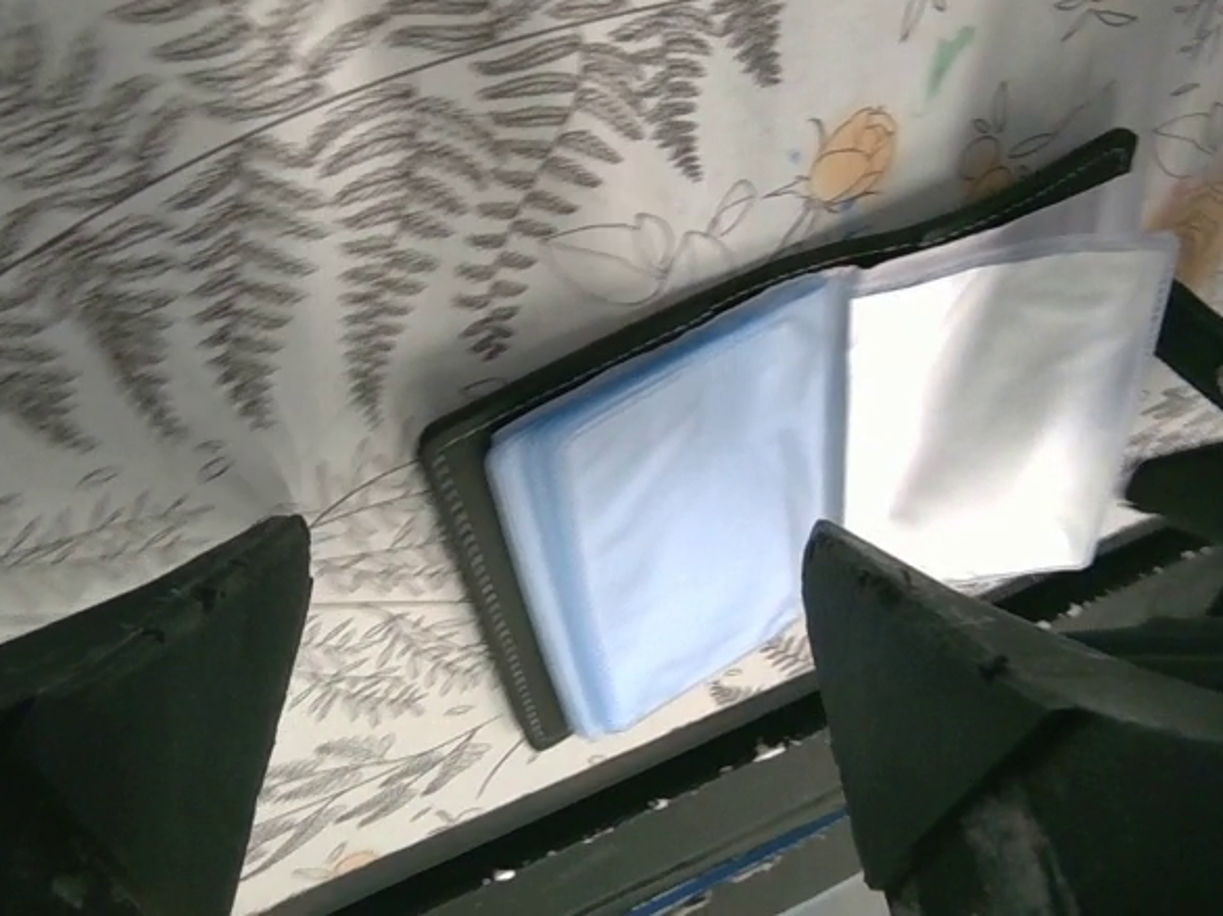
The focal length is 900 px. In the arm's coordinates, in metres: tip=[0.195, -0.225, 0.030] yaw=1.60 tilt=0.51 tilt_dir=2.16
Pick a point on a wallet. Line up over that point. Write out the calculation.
Wallet: pixel (547, 458)
Where the gripper would land: (528, 508)
Error right in the picture ≈ 0.004 m
Error up in the picture ≈ 0.010 m
Picture right, in the arm's axes = (cos(yaw), sin(yaw)) = (cos(1.60), sin(1.60)) = (-0.029, 1.000)
Picture up, in the arm's axes = (-sin(yaw), cos(yaw)) = (-1.000, -0.029)
Move = error right × picture right + error up × picture up = 0.004 × (-0.029, 1.000) + 0.010 × (-1.000, -0.029) = (-0.010, 0.004) m
Goal = tip + move = (0.195, -0.225) + (-0.010, 0.004) = (0.185, -0.221) m
Length of the move = √((-0.010)² + 0.004²) = 0.011 m
Lined up before moving (within 0.02 m)? 0.011 < 0.02, so yes
